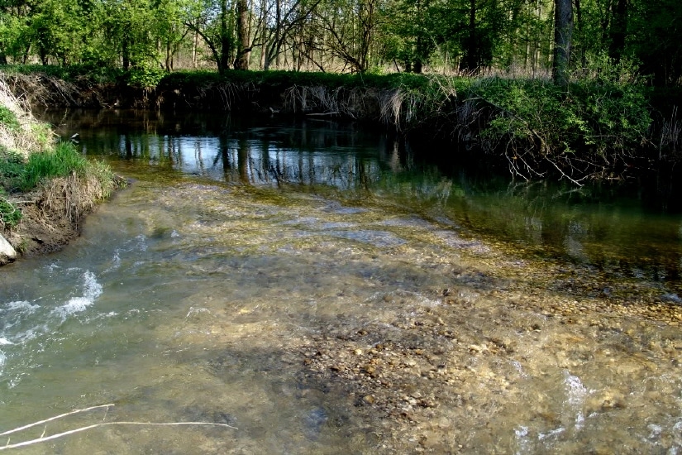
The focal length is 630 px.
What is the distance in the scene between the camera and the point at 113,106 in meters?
23.9

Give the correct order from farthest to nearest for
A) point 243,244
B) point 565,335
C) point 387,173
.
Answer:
point 387,173, point 243,244, point 565,335

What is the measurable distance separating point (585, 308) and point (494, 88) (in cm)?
813

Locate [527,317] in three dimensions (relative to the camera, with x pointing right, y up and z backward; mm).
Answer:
(1657, -795, -5559)

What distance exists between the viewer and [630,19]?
1574cm

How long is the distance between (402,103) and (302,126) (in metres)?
4.16

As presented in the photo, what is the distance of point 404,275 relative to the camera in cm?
653

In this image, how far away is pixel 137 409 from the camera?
404cm

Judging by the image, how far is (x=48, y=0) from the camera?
2250 centimetres

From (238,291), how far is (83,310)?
138cm

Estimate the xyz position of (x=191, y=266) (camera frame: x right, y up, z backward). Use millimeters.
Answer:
(-1581, -415, -6625)

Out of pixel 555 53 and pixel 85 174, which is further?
pixel 555 53

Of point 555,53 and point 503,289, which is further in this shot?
point 555,53

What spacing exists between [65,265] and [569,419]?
204 inches

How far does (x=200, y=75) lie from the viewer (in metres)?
24.1

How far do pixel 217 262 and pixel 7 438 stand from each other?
10.6 ft

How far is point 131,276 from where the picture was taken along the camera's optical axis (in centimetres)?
634

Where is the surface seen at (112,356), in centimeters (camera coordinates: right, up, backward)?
(-172, -97, -471)

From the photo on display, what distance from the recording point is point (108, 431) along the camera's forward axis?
3.82m

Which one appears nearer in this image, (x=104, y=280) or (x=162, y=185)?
(x=104, y=280)

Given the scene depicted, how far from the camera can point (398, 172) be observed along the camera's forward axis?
12.6m

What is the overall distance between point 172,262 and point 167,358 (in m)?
2.20

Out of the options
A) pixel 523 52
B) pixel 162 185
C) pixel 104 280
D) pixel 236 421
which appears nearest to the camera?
pixel 236 421
